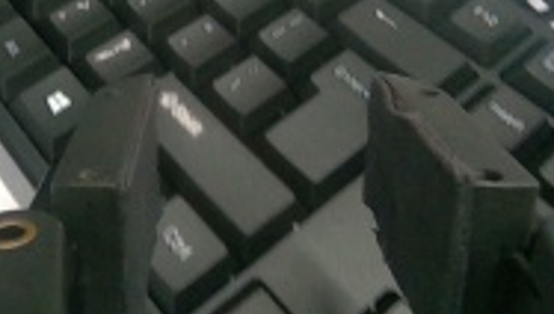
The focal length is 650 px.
1. Tell me the distance between the camera and the point at (422, 131).
A) 14.5 cm
B) 8.7 cm
B)
2. is the point at (119, 202) nearer to camera compared to the point at (549, 111)
A) No
B) Yes
B)
3. What's the camera's distance to the point at (119, 173)?
A) 14.7 cm
B) 7.4 cm
C) 3.7 cm
D) 29.3 cm
B)
